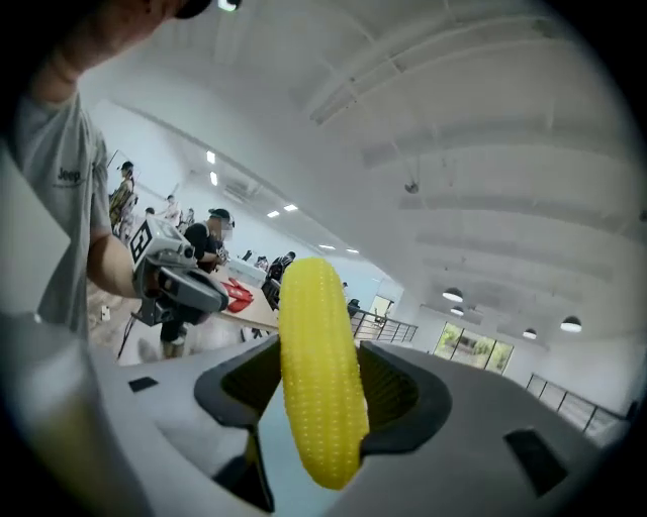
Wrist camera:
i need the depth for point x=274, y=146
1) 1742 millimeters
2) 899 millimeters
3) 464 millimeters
1
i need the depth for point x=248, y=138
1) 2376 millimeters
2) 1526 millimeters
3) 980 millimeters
2
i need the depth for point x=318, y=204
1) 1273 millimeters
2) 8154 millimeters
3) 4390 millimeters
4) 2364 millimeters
4
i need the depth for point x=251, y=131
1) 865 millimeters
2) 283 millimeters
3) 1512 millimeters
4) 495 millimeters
3
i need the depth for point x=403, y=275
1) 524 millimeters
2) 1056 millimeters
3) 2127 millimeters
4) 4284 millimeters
4
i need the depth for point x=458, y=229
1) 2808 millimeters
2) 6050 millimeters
1
